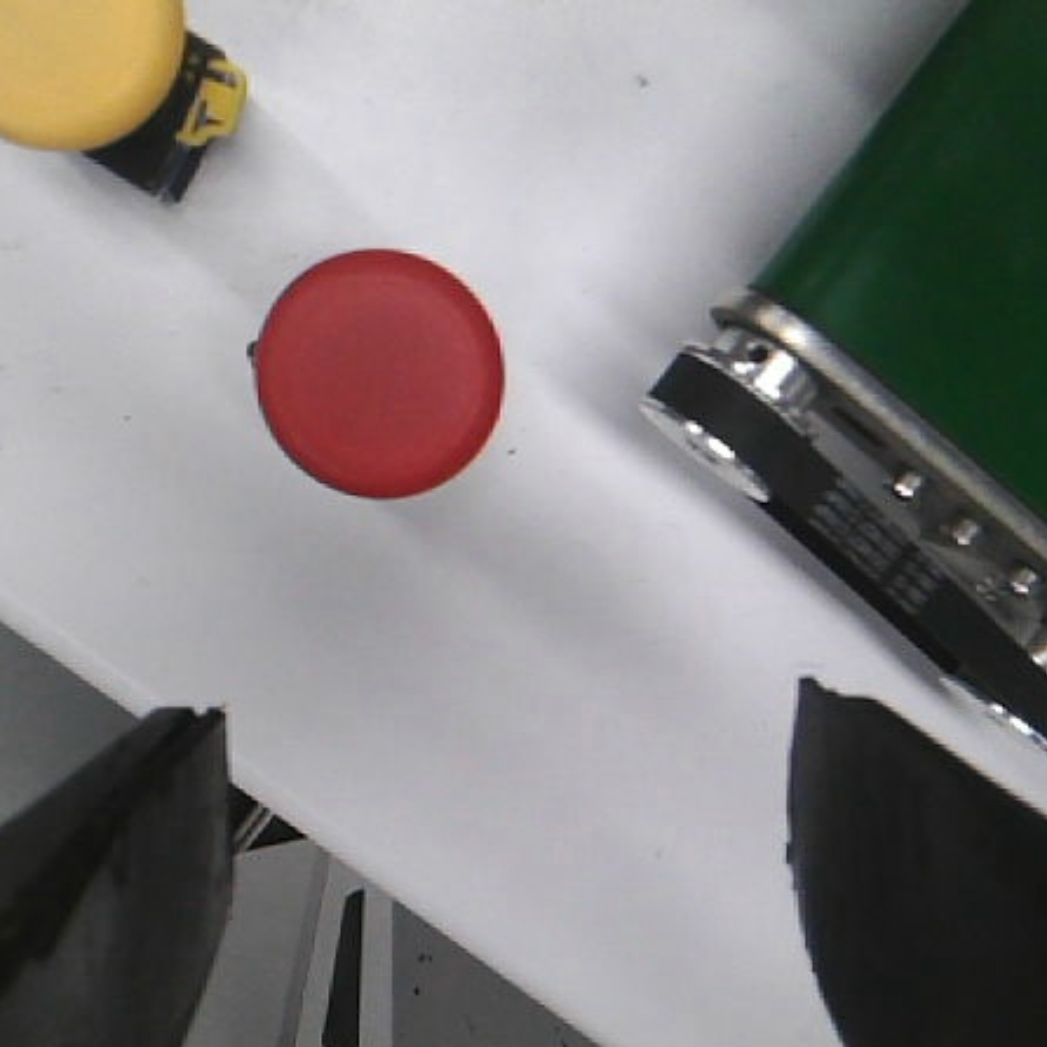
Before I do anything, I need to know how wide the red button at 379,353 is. 3.9 cm.
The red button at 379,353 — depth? 17.9 cm.
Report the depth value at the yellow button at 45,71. 16.7 cm.
